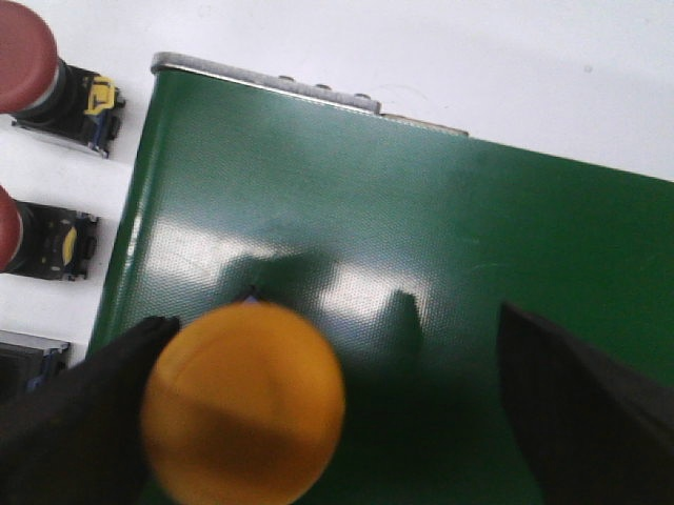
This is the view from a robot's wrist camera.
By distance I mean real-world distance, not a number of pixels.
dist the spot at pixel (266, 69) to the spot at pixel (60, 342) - 15.4 centimetres
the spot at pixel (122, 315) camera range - 16.8 centimetres
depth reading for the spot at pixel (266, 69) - 25.1 centimetres
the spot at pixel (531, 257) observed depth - 18.0 centimetres
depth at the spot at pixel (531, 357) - 10.3 centimetres
